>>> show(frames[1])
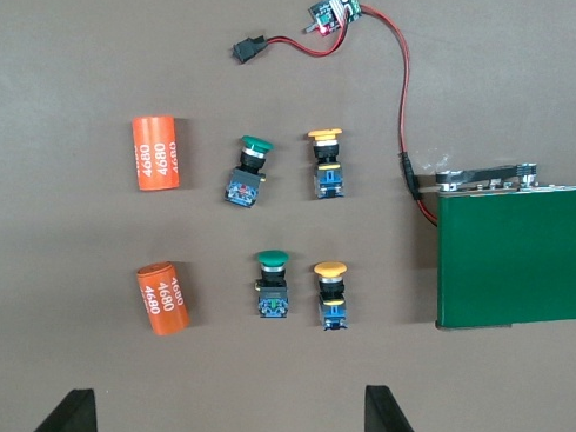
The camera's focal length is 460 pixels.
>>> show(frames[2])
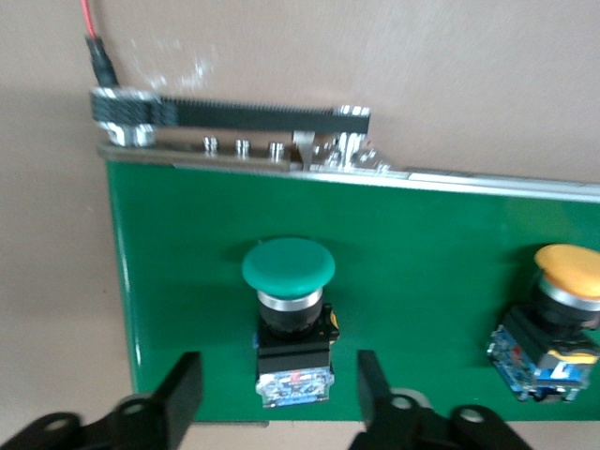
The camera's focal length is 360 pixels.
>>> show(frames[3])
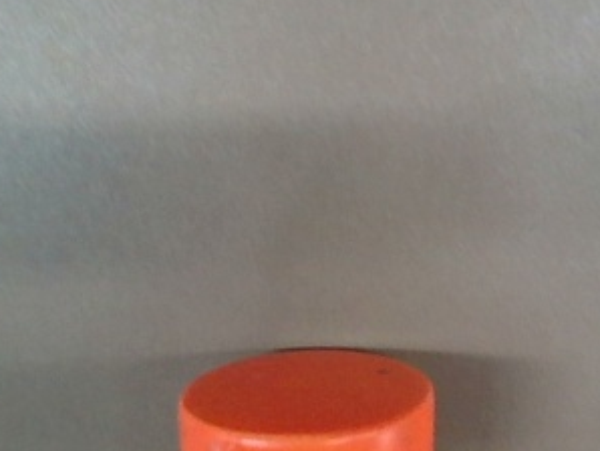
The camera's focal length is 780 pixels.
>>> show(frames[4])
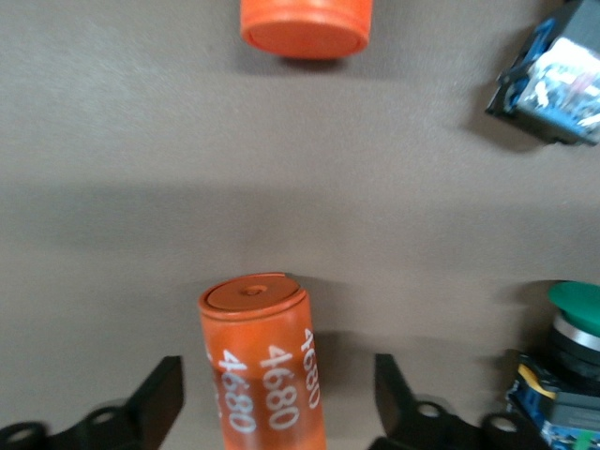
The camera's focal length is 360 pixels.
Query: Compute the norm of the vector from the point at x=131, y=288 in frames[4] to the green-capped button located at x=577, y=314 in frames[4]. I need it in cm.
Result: 19 centimetres.
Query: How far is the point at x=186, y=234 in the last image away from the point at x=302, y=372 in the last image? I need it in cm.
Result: 8 centimetres.
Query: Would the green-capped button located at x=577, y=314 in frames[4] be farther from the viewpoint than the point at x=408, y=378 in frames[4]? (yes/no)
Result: No.
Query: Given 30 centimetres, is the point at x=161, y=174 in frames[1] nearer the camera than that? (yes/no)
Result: No.
